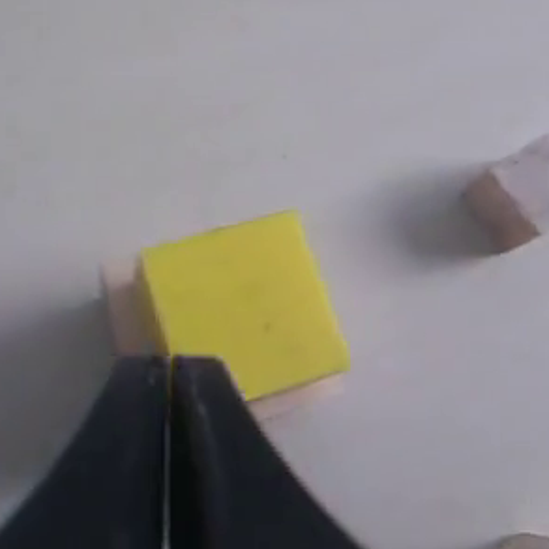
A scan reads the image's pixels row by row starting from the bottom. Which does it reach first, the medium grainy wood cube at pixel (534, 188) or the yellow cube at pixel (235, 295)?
The yellow cube.
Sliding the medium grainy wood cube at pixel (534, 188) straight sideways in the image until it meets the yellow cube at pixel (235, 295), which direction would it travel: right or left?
Left.
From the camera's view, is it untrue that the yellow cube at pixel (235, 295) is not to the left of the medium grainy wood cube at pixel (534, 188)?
Yes.
